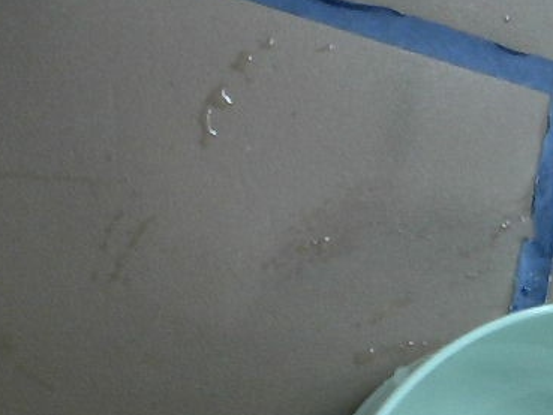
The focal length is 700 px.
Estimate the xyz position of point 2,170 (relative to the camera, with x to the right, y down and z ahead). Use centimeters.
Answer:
(-6.6, -0.9, 17.0)

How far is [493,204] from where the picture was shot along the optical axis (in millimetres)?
190

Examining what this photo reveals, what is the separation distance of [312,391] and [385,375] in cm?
2.0

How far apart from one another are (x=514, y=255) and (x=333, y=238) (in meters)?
0.051

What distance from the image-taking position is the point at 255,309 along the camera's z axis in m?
0.176

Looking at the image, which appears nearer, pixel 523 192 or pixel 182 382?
pixel 182 382

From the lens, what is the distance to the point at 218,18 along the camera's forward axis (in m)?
0.184

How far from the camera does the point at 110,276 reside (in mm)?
171

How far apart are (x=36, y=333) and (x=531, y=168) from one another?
0.449 ft

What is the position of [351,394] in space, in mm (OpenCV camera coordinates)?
(19, 48, 177)

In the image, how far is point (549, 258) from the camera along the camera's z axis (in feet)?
0.625

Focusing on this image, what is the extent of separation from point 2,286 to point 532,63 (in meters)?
0.152

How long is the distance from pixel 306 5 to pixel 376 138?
4.0 centimetres

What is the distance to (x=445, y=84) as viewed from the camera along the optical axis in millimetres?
192

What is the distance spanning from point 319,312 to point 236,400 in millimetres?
31

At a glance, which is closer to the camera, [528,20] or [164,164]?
[164,164]

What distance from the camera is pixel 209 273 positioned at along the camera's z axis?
0.175 meters

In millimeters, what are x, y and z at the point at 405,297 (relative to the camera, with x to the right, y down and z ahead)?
(34, 24, 183)

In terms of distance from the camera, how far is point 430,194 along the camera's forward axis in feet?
0.614

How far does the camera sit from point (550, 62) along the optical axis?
0.198 m
